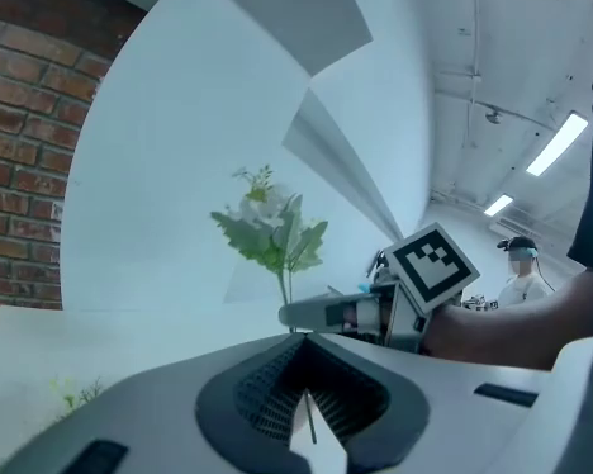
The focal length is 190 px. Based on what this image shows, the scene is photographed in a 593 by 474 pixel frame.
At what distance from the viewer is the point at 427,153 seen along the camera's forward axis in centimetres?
223.1

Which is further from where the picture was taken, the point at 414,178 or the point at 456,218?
the point at 456,218

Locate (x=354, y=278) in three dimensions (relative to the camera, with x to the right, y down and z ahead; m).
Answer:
(0.656, 0.469, 2.102)

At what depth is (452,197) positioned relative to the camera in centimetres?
365.2

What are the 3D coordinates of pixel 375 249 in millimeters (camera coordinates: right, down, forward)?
(1013, 152, 2344)

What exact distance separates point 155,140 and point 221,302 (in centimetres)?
45.6

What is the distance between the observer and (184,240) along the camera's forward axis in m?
0.395

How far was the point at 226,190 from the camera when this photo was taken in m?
0.425

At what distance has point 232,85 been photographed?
0.327 m

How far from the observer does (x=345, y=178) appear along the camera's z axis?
113.8cm

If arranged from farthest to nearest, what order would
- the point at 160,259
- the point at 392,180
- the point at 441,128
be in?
the point at 441,128 > the point at 392,180 > the point at 160,259

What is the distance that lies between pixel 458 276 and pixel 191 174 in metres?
0.441

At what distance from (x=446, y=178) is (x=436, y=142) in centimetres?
113.3

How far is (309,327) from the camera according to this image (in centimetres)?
17.2

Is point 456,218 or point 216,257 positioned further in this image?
point 456,218

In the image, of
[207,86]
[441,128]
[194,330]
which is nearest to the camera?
[207,86]

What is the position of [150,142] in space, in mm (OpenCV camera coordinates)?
(-257, -167, 274)

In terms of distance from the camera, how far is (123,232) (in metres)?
0.294

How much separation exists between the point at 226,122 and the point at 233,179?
12.7cm

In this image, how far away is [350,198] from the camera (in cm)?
128.4

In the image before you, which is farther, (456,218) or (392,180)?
(456,218)

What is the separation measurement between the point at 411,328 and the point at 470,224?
5337 mm

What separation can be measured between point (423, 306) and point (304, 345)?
0.101 m
